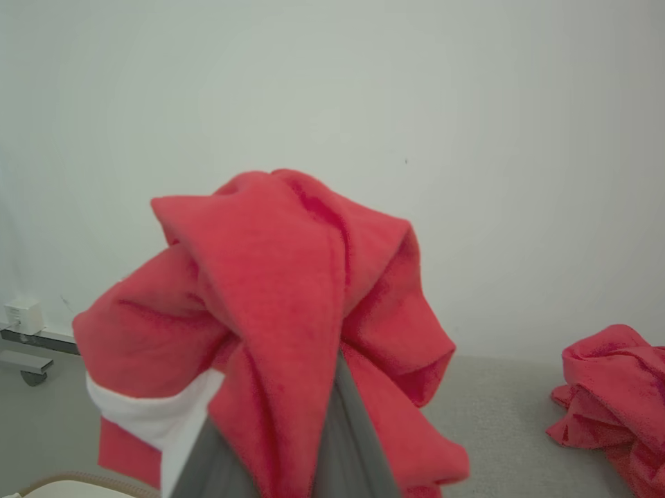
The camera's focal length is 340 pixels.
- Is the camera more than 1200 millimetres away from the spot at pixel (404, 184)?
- No
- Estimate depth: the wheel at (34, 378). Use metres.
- Somewhere near 0.772 metres.
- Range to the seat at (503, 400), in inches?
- About 15.7 inches from the camera.
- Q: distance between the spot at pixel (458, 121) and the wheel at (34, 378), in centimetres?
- Around 115.5 centimetres.
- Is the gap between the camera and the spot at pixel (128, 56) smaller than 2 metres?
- Yes
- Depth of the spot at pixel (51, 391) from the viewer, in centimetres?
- Its depth is about 77.2 centimetres.
